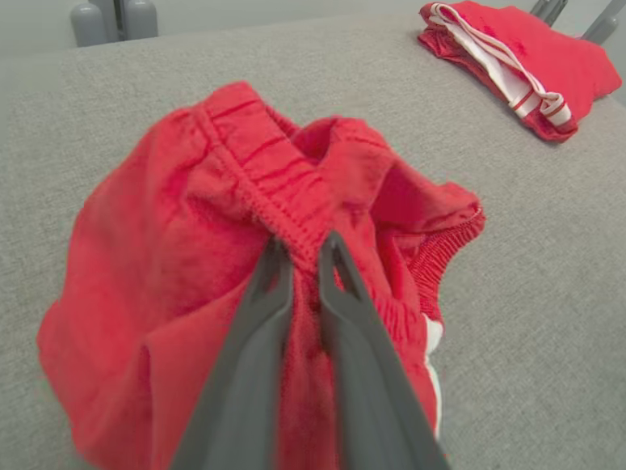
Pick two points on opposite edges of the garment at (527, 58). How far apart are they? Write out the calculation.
Actual size ≈ 15.8 cm
Edge pixels: (457, 3), (589, 107)
Apparent size = √((589 − 457)² + (107 − 3)²) = 168 px
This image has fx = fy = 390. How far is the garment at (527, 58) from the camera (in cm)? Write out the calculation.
Depth = focal length × actual size ÷ apparent size = 390 × 15.8 ÷ 168 = 36.7 cm
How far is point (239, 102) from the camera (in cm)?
11.1
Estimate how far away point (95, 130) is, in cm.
22.8
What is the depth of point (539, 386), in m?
0.203
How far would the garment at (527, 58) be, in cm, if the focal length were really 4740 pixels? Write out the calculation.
Depth = focal length × actual size ÷ apparent size = 4740 × 15.8 ÷ 168 = 445.8 cm
